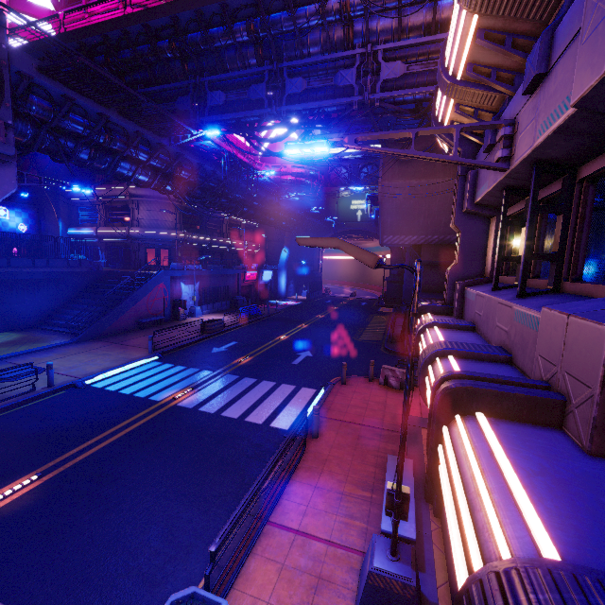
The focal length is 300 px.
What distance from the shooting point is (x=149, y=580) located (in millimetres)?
5590

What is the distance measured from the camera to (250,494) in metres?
5.87

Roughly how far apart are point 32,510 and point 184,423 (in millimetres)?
4486

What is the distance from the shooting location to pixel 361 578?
5277 millimetres

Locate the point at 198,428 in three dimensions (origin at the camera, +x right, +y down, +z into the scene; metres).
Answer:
(-3.69, 4.46, 10.68)

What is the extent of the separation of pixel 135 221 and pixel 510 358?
38350 millimetres

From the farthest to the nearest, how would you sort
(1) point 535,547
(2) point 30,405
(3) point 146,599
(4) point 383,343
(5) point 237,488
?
(4) point 383,343 > (2) point 30,405 > (5) point 237,488 > (3) point 146,599 > (1) point 535,547

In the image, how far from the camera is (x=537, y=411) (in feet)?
6.70

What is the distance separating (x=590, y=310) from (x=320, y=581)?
6320mm

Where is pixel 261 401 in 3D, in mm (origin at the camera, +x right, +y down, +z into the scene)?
(-1763, 4235, 12969)

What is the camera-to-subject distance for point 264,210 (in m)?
32.4

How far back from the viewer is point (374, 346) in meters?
22.6

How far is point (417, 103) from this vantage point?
15.4 metres

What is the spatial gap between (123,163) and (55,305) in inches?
581

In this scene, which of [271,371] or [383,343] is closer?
[271,371]

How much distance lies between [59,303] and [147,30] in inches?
807

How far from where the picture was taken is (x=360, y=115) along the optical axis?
15844mm

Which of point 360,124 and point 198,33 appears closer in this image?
point 198,33

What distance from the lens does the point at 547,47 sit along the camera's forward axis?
9.80 feet

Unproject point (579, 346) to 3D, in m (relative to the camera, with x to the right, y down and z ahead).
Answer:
(1.73, 0.28, 1.90)

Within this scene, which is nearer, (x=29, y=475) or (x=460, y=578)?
(x=460, y=578)

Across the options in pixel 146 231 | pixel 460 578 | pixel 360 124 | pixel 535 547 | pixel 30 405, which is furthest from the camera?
pixel 360 124

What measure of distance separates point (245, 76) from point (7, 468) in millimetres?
21113
